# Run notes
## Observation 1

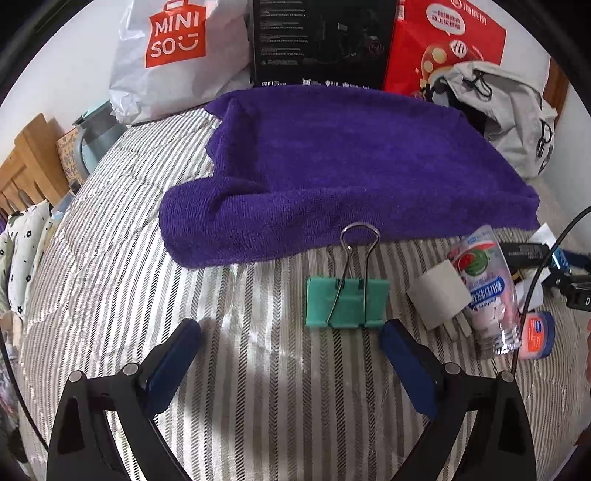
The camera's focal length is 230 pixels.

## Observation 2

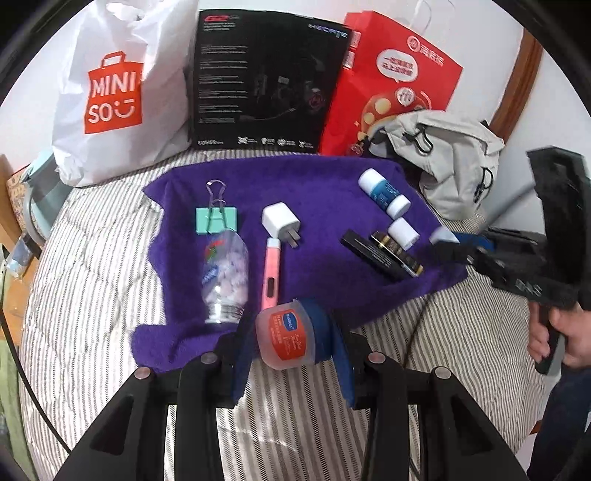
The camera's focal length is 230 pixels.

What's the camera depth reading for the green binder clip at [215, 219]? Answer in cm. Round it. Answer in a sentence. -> The distance between the lens and the green binder clip at [215, 219] is 22 cm.
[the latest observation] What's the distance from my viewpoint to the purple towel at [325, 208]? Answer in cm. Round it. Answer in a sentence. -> Measured from the camera, the purple towel at [325, 208] is 28 cm away.
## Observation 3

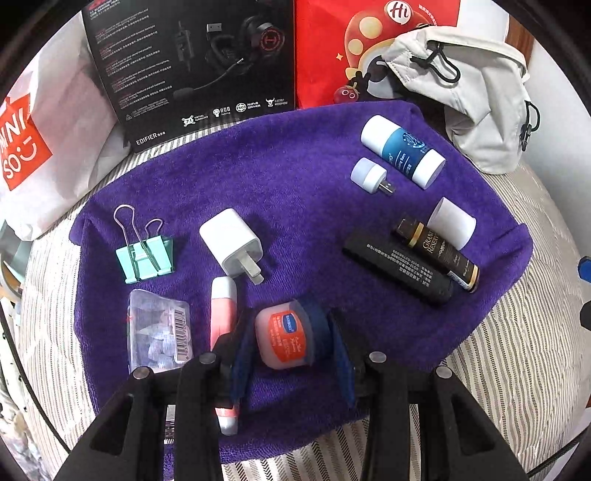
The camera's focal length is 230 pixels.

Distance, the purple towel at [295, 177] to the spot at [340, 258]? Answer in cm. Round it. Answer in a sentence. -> The spot at [340, 258] lies at a distance from the purple towel at [295, 177] of about 8 cm.
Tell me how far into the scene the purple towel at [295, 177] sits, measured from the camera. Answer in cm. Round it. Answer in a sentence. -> The picture puts the purple towel at [295, 177] at a depth of 18 cm.
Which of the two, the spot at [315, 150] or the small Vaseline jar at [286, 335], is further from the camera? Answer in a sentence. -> Depth comparison of the spot at [315, 150] and the small Vaseline jar at [286, 335]: the farther is the spot at [315, 150].
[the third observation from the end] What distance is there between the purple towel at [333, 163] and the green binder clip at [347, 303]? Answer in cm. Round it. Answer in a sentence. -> Measured in 3D, the distance from the purple towel at [333, 163] to the green binder clip at [347, 303] is 12 cm.
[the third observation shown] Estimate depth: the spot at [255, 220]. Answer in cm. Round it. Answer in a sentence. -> From the lens, the spot at [255, 220] is about 16 cm away.
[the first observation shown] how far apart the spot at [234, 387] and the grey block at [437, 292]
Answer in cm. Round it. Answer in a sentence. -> Taking depth into account, the spot at [234, 387] and the grey block at [437, 292] are 11 cm apart.
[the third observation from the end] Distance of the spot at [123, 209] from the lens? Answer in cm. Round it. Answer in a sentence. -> Along the camera's viewing axis, the spot at [123, 209] is 16 cm out.
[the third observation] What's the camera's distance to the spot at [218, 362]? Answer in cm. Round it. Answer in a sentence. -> By my estimate, the spot at [218, 362] is 7 cm from the camera.
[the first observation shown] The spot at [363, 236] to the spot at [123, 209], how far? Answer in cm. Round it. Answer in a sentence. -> Between the spot at [363, 236] and the spot at [123, 209], the distance is 20 cm.
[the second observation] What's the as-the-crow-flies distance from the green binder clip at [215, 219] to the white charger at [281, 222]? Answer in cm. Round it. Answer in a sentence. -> The distance of the green binder clip at [215, 219] from the white charger at [281, 222] is about 7 cm.
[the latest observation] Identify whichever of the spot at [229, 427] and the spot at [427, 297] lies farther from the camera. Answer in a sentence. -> Between the spot at [229, 427] and the spot at [427, 297], the one lying at greater depth is the spot at [427, 297].
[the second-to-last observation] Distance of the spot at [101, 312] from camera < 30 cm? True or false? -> True
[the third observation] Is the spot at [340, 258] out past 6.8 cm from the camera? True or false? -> True
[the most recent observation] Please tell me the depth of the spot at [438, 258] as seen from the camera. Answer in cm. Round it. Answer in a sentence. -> The estimated depth of the spot at [438, 258] from the camera is 13 cm.
